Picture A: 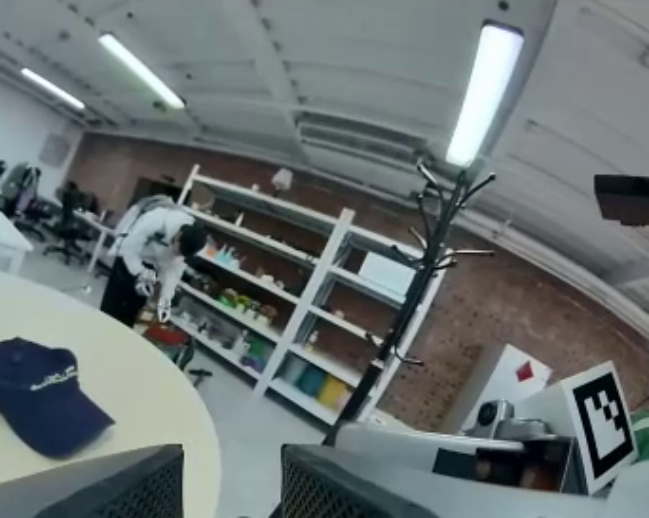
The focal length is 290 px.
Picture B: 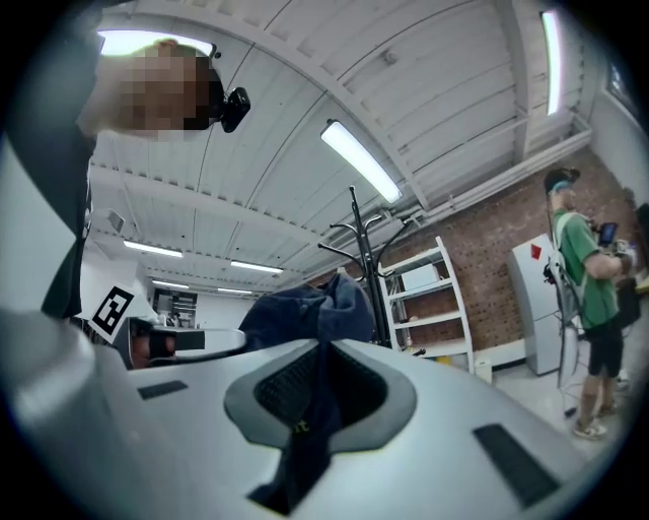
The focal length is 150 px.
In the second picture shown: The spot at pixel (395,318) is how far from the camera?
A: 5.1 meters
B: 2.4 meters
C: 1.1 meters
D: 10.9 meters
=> B
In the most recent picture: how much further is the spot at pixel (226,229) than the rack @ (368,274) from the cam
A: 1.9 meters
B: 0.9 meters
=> A
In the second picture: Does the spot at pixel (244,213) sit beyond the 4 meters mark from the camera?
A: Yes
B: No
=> B
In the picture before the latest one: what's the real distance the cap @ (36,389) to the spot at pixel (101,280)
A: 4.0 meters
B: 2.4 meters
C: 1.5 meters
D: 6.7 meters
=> A
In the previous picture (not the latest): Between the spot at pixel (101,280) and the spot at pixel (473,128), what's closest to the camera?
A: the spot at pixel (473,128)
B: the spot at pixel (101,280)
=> A
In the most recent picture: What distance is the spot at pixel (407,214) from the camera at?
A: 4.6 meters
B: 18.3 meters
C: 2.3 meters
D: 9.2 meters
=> C
